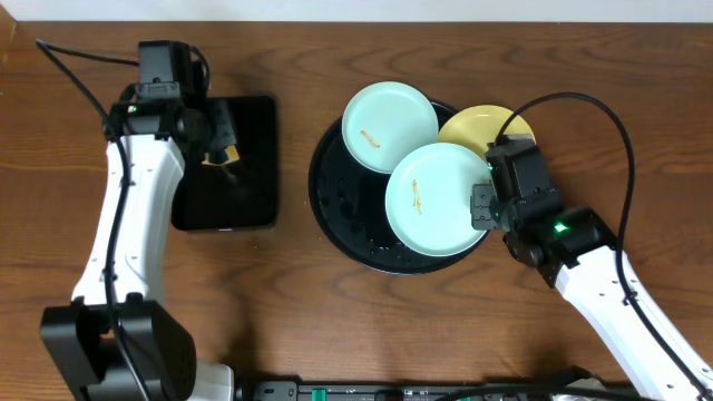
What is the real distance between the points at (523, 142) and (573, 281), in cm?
18.4
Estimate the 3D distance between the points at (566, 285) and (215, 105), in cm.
50.0
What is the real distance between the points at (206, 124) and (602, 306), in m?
0.510
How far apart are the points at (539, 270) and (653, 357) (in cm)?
14.2
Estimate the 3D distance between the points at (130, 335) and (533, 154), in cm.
43.7
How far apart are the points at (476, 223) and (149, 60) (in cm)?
46.3
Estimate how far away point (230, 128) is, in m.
0.709
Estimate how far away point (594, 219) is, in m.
0.526
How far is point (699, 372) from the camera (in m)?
0.425
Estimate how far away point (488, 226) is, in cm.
70.8
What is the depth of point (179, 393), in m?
0.453
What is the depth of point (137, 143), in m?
0.508
